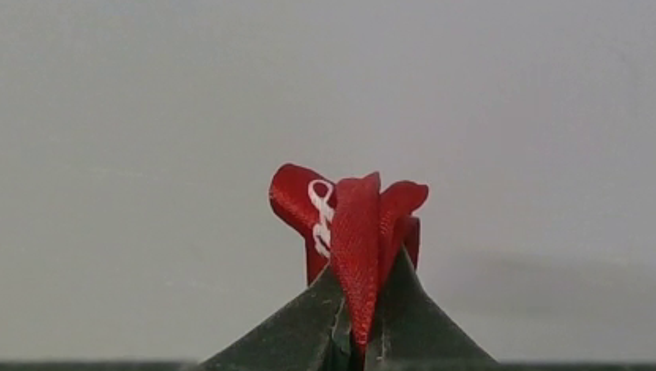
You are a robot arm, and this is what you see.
Need the closer of the surface at (426, 56) and the surface at (524, 262) to the camera.
A: the surface at (426, 56)
B: the surface at (524, 262)
Answer: A
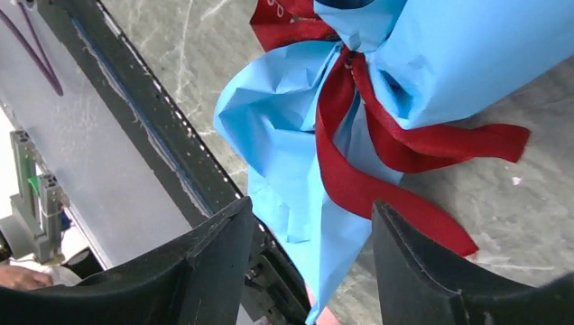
Need the closer of the surface at (87, 4) and the surface at (472, 215) to the camera.
A: the surface at (472, 215)
B: the surface at (87, 4)
Answer: A
